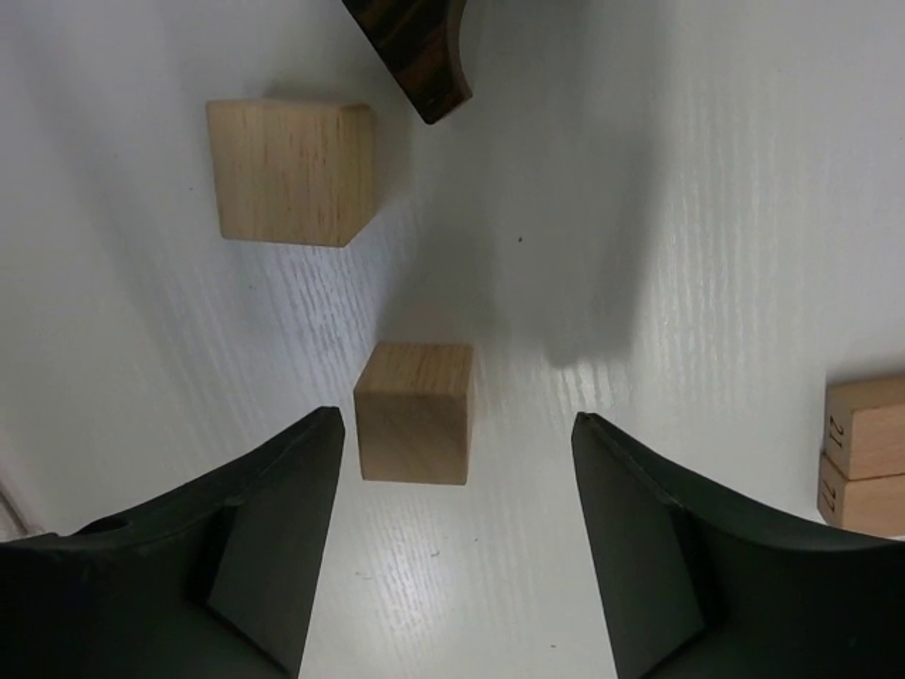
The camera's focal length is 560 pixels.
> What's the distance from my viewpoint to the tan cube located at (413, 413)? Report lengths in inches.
5.7 in.
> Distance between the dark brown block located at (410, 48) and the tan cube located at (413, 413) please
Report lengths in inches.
3.3 in.
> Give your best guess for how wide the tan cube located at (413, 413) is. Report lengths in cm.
3.0 cm.
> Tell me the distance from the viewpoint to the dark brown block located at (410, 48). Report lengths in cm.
10.8 cm.
